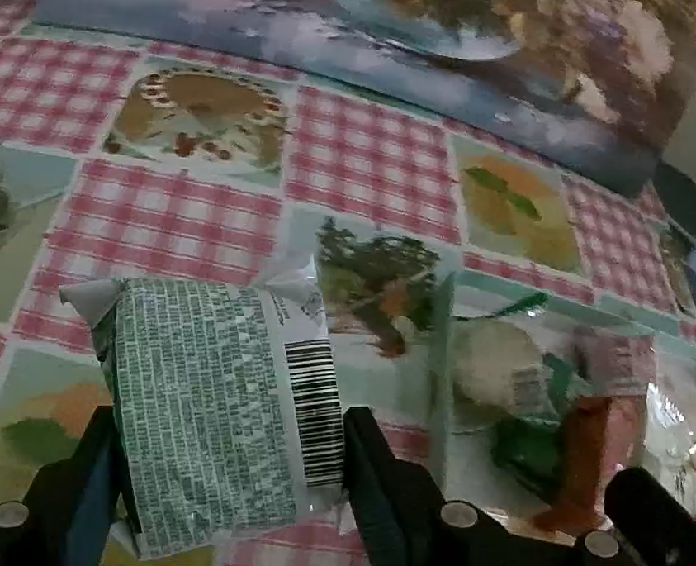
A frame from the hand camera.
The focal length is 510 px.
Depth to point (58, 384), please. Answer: Maybe 7.9 in.
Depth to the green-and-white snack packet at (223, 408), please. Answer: Maybe 4.0 in.
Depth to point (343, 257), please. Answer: Maybe 11.6 in.
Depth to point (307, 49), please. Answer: Maybe 14.5 in.
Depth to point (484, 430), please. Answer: Maybe 10.0 in.
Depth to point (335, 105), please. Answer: Maybe 14.5 in.
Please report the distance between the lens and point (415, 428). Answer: The camera is 10.0 in from point (415, 428).
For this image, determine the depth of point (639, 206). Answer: Estimated at 18.4 in.
